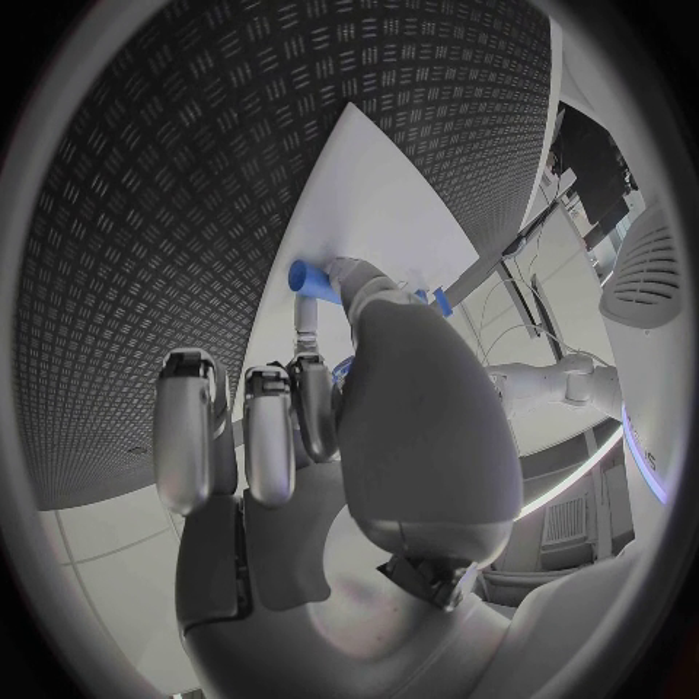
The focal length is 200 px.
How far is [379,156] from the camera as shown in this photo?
70 millimetres

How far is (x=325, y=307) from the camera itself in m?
0.16

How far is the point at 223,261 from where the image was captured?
0.256 feet

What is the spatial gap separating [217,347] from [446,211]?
196 mm

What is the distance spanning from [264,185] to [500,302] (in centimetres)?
170.8

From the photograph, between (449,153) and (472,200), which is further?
(472,200)

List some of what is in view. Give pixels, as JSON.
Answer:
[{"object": "small blue peg", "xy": [307, 278]}]

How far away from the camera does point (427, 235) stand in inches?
5.83

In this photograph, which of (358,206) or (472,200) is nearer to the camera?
(358,206)

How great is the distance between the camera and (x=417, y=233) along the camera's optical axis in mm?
139

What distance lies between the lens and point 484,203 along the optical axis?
0.15 meters

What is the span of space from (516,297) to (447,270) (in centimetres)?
81.7

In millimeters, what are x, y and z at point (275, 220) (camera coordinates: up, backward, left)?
(46, -78, 31)

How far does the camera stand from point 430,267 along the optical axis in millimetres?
212

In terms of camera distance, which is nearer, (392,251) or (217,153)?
(217,153)

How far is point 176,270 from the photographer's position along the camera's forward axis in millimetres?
64

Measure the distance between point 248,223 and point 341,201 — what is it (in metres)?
0.04

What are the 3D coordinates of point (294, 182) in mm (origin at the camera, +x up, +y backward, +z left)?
(54, -67, 20)
